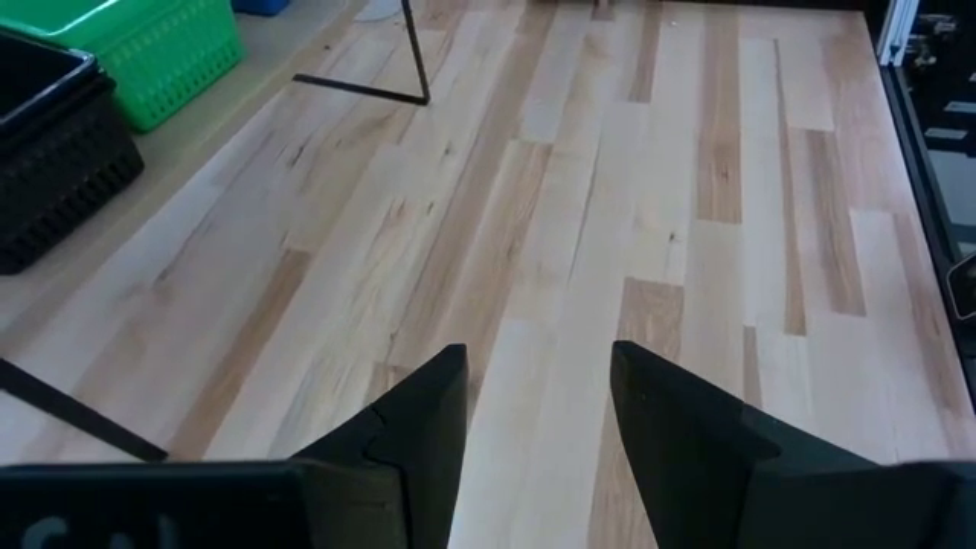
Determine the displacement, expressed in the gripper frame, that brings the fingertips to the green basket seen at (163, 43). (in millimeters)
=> The three-part move needed to put the fingertips on the green basket is 205 millimeters to the left, 88 millimeters up and 221 millimeters forward.
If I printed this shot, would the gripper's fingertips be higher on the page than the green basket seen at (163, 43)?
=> No.
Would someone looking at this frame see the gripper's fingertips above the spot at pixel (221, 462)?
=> Yes.
